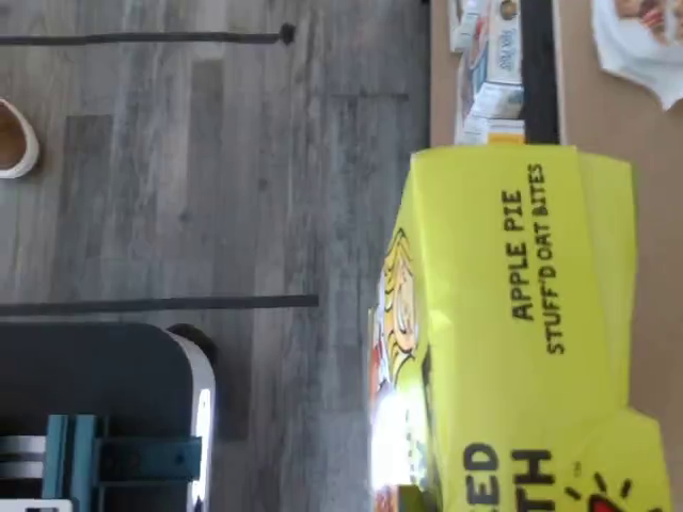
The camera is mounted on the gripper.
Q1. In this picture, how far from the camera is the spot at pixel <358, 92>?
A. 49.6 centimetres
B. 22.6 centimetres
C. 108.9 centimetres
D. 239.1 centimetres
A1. C

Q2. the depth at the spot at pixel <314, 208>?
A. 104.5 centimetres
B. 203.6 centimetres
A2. A

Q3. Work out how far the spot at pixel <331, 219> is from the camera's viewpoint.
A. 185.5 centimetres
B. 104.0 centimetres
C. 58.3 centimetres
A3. B

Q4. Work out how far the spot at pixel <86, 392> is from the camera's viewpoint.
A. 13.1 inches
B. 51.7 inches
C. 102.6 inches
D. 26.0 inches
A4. D

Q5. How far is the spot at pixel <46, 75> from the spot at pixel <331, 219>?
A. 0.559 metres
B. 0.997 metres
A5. A

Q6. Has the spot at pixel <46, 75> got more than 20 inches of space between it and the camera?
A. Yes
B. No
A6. A

